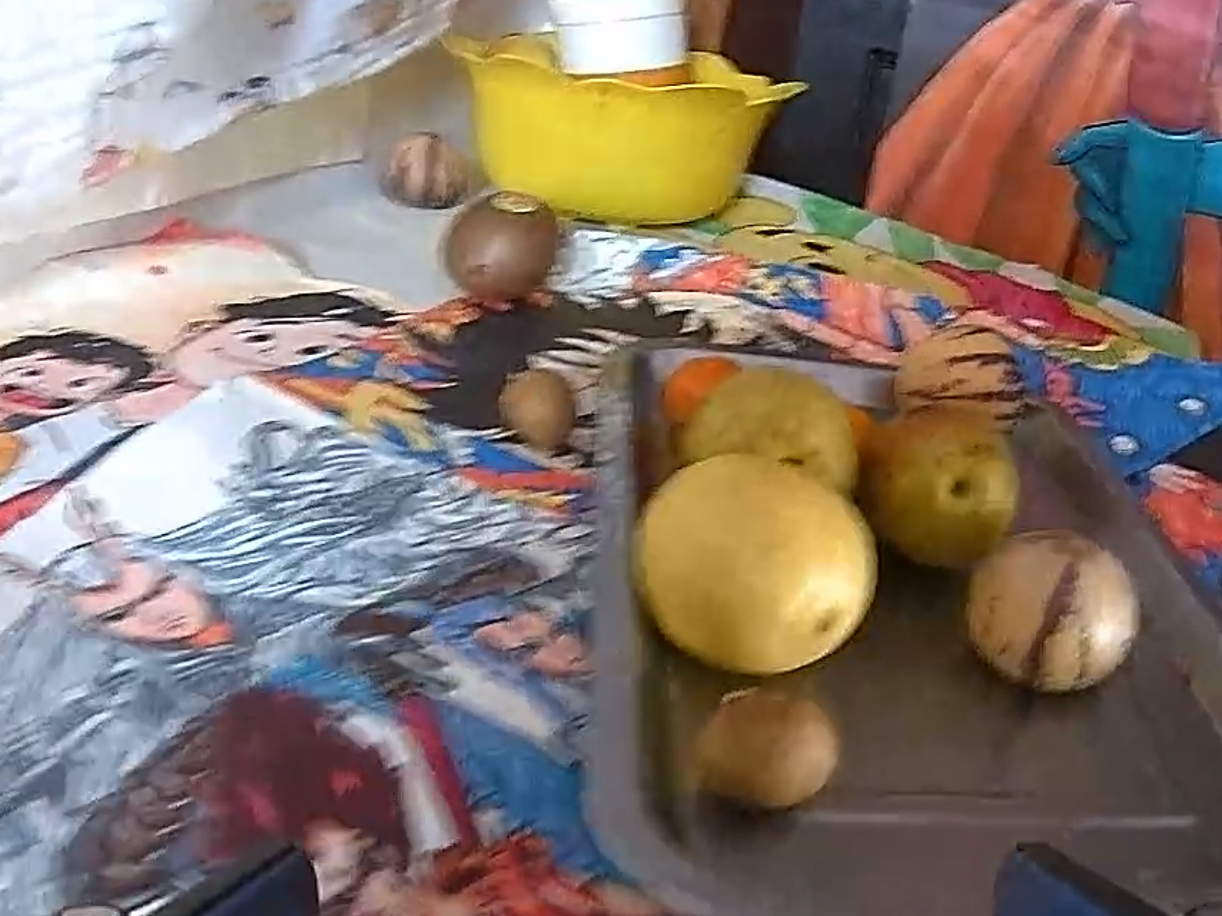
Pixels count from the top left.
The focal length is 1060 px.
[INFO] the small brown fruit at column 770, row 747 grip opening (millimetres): 31
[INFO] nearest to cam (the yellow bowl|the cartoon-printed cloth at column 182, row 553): cartoon-printed cloth
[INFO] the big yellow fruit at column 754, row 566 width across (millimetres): 61
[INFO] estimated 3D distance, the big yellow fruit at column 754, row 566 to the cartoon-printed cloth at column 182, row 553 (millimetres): 157
